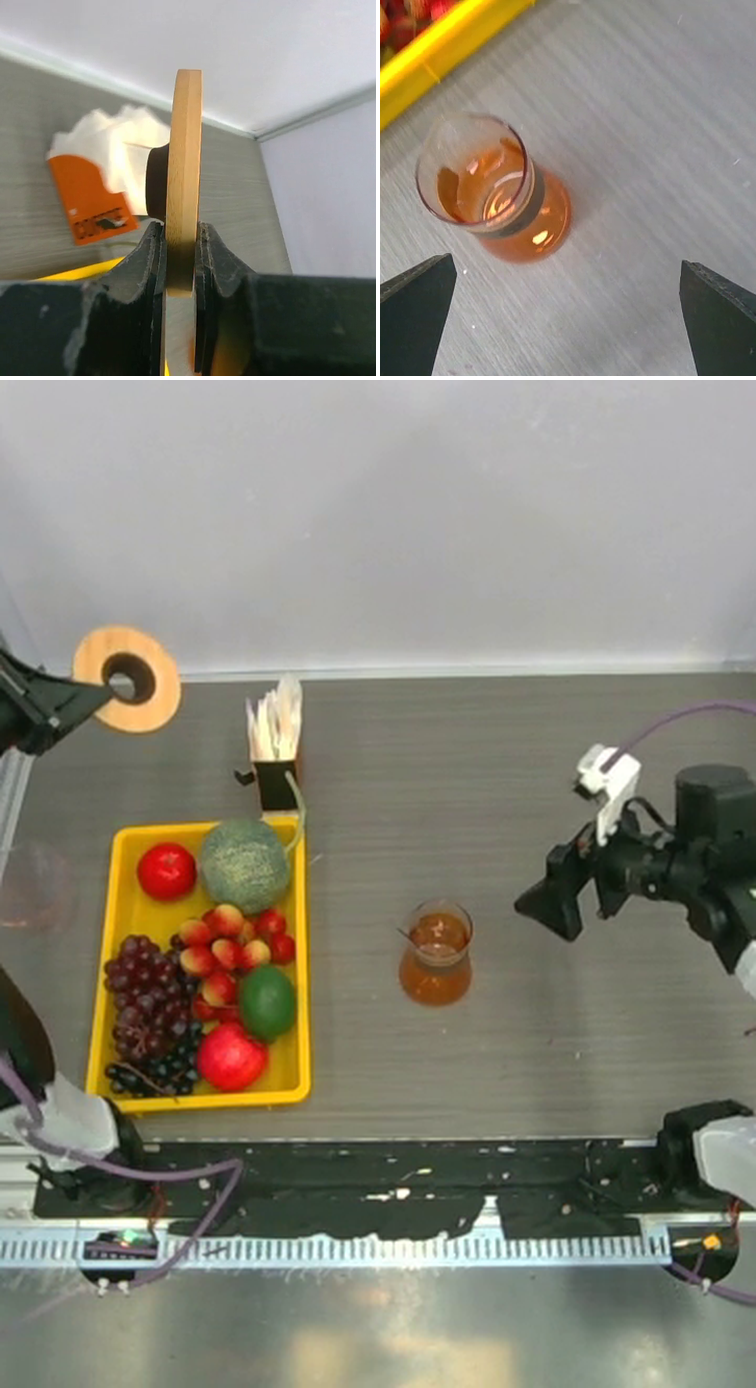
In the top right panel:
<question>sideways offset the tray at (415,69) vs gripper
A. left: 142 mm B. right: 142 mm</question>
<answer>A. left: 142 mm</answer>
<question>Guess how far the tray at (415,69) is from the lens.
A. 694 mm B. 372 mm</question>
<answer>B. 372 mm</answer>
